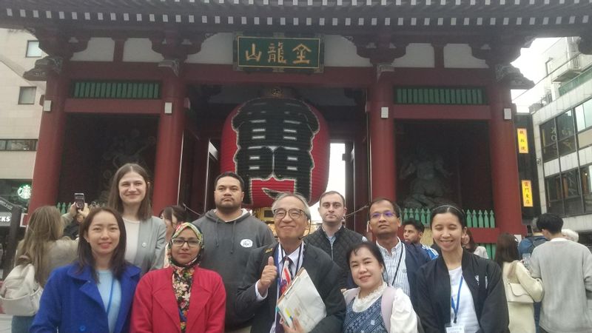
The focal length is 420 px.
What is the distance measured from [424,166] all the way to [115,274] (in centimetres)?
880

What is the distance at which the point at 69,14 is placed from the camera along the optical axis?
25.2ft

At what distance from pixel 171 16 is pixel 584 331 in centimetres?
759

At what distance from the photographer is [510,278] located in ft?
12.8

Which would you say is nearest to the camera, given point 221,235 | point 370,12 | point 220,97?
point 221,235

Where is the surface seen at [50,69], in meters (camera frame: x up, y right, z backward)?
(1.97, -4.95, -8.42)

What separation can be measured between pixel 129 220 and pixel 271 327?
1.30 m

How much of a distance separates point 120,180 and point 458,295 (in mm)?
2406

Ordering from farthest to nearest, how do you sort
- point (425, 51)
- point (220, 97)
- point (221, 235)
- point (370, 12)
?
point (220, 97) → point (425, 51) → point (370, 12) → point (221, 235)

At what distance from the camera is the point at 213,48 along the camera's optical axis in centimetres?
896

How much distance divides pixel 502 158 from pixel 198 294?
24.9 feet

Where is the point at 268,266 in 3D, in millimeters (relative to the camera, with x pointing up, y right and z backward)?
(-552, -150, -2312)

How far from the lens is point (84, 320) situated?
91.3 inches

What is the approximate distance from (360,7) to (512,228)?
5.10 metres

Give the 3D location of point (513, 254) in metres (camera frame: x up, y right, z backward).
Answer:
(-0.86, 2.13, -4.07)

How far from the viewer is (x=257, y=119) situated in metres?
8.31

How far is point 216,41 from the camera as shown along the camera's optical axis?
8961 millimetres

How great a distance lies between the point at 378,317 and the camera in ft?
7.85

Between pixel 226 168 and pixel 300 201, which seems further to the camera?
pixel 226 168

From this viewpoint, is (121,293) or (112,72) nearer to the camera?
(121,293)

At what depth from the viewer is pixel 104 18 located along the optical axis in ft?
25.8

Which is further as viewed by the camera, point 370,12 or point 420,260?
point 370,12

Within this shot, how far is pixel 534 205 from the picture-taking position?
1391 centimetres
